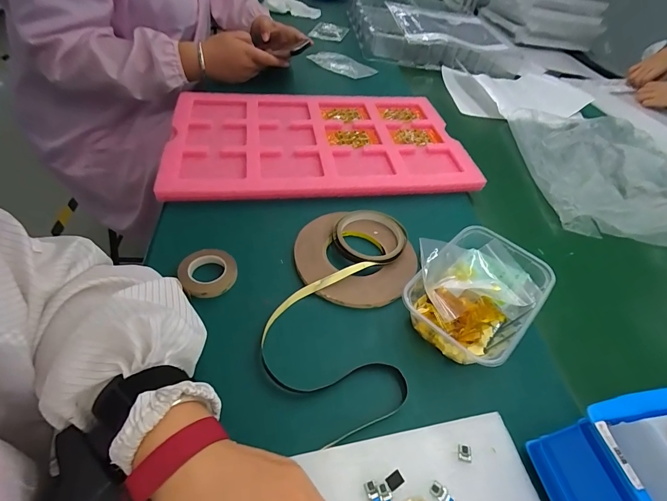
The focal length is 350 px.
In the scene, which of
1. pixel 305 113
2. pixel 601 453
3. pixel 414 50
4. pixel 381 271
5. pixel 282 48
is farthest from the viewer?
pixel 414 50

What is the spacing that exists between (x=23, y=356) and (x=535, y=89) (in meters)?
1.125

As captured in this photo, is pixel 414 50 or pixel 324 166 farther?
pixel 414 50

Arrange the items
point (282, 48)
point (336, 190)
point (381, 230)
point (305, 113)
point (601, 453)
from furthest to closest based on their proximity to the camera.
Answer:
1. point (282, 48)
2. point (305, 113)
3. point (336, 190)
4. point (381, 230)
5. point (601, 453)

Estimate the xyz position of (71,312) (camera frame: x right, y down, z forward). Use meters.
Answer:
(-0.215, 0.051, 0.284)

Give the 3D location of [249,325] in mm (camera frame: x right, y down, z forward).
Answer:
(-88, 80, 368)

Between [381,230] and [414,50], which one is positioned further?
[414,50]

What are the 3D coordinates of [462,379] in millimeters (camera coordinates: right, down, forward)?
(133, 132, 356)

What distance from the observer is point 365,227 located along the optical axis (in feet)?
1.547

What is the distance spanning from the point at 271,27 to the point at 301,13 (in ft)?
1.472

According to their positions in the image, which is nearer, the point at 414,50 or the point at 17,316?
the point at 17,316

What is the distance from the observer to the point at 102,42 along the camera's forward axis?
68.3 cm

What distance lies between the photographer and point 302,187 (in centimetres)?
50.3

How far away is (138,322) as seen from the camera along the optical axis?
26.1cm

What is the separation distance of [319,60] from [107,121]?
0.509 meters

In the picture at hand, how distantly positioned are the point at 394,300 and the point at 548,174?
0.433 m

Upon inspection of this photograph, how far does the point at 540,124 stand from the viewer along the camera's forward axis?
2.384ft

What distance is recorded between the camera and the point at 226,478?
21.4 centimetres

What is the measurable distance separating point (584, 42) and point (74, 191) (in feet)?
4.989

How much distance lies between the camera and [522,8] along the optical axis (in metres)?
0.997

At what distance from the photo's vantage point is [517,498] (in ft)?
0.922

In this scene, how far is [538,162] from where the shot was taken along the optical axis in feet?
2.097

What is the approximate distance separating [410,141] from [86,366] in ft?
1.832
